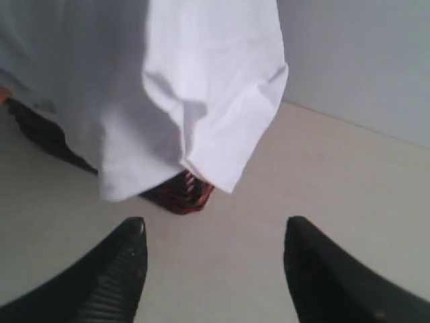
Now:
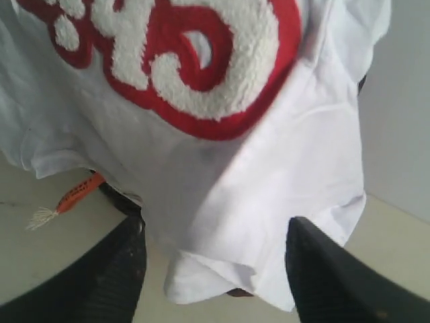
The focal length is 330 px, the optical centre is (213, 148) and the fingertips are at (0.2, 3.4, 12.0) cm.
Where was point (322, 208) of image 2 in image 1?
[248, 83]
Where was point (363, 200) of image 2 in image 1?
[286, 71]
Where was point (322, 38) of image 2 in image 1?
out of view
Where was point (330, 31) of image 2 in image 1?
out of view
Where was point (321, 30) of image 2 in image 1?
out of view
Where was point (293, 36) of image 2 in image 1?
out of view
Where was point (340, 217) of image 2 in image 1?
[266, 91]
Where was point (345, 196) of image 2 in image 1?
[269, 65]
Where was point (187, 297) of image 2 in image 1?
[123, 190]
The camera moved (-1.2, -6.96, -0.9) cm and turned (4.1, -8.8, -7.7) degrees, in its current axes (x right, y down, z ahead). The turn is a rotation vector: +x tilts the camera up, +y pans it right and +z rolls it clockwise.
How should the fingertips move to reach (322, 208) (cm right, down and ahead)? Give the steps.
Match in image 1: (248, 83)
Lens distortion: small
Corrected for the turn = (248, 83) rotated by (-4.1, 8.8, 7.7) degrees = (307, 114)
Parallax in y = 114 - 208 = -94 px
Pixels from centre = 114 - 148 = -34 px
Depth = (focal length * move down - pixels from centre * move ahead) / parallax = (330 * (-6.96) - (-34) * (-0.9)) / (-94) = (-2296.8 - 30.6) / (-94) = -2327.4 / (-94) = 24.8 cm
Right of the camera = (x - centre x) * depth / focal length = (322 - 213) * 24.8 / 330 = 8.2 cm
Down from the camera = (y - centre y) * depth / focal length = (208 - 148) * 24.8 / 330 = 4.5 cm
Offset = (right, down, depth) - fingertips = (8.2, 4.5, 24.8) - (0.2, 3.4, 12.0) = (8.0, 1.1, 12.8) cm
If I closed now, would that point be between the fingertips? no
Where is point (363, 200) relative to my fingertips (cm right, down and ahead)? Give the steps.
Match in image 1: (286, 71)
Lens distortion: small
Corrected for the turn = (286, 71) rotated by (-4.1, 8.8, 7.7) degrees = (349, 107)
Parallax in y = 107 - 200 = -93 px
Pixels from centre = 107 - 148 = -41 px
Depth = (focal length * move down - pixels from centre * move ahead) / parallax = (330 * (-6.96) - (-41) * (-0.9)) / (-93) = (-2296.8 - 36.9) / (-93) = -2333.7 / (-93) = 25.1 cm
Right of the camera = (x - centre x) * depth / focal length = (363 - 213) * 25.1 / 330 = 11.4 cm
Down from the camera = (y - centre y) * depth / focal length = (200 - 148) * 25.1 / 330 = 4.0 cm
Offset = (right, down, depth) - fingertips = (11.4, 4.0, 25.1) - (0.2, 3.4, 12.0) = (11.2, 0.6, 13.1) cm
If I closed now, would that point be between the fingertips? no
